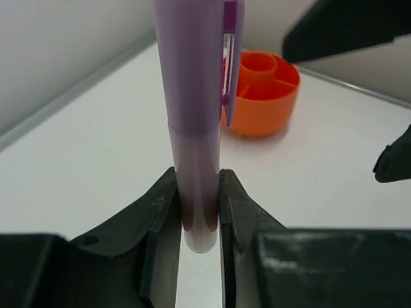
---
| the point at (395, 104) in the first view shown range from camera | 68.3 centimetres |
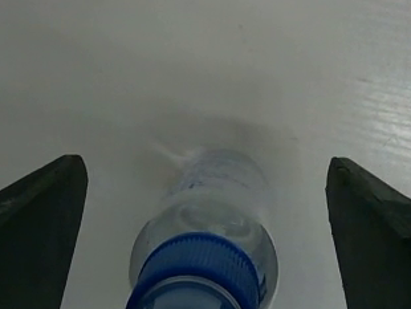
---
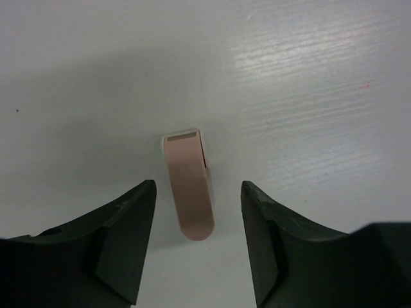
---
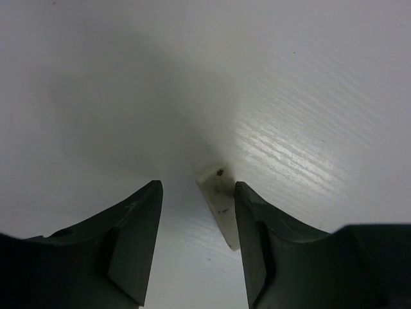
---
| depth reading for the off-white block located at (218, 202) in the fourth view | 15.3 centimetres |
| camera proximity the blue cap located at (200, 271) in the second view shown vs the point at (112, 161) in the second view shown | the blue cap located at (200, 271) in the second view shown |
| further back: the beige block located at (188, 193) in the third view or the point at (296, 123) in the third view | the point at (296, 123) in the third view |
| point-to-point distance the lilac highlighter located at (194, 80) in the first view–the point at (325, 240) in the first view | 4.8 centimetres |
